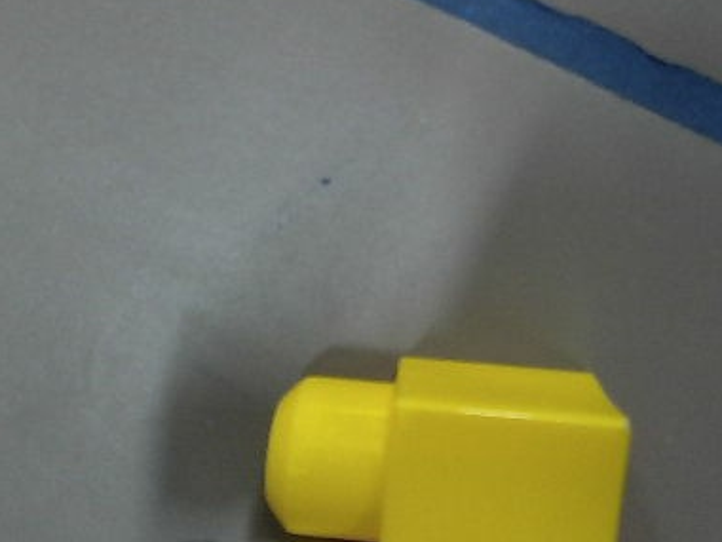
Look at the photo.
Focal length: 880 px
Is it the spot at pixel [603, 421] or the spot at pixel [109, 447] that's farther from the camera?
The spot at pixel [109, 447], it's more distant.

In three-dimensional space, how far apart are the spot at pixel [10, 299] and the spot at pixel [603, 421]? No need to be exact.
11 cm

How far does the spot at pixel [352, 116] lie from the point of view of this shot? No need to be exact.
About 16 cm.

